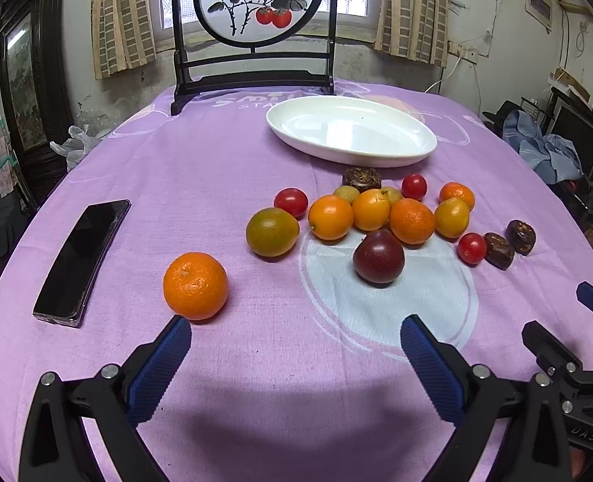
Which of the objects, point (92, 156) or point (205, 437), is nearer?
point (205, 437)

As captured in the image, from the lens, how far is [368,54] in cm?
90.3

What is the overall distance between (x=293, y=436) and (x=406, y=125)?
450mm

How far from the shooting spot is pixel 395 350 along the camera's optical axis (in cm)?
14.9

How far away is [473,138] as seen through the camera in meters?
0.404

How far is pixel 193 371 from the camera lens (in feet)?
0.452

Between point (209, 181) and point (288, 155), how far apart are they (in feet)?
0.347

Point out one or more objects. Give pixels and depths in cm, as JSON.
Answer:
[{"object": "white plate", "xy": [382, 156], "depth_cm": 25.3}, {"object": "purple tablecloth", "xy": [216, 160], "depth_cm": 30.1}, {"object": "lone mandarin", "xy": [195, 286], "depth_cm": 14.5}, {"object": "dark phone", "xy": [80, 260], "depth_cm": 18.4}, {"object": "dark plum", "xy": [378, 256], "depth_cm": 17.0}]

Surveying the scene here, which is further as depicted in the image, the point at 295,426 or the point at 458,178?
the point at 458,178

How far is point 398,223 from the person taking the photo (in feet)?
0.671

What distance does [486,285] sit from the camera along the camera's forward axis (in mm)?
184

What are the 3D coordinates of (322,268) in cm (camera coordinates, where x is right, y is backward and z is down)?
(2.0, -19.7, 2.1)

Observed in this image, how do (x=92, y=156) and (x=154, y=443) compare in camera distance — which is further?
(x=92, y=156)

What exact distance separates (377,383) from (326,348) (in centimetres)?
4.1

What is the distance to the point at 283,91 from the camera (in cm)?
51.4

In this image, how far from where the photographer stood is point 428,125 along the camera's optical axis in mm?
418

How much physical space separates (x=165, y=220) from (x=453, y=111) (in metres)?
0.675

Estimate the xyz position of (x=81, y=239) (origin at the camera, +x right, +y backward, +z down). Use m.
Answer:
(-0.230, -0.201, -0.003)
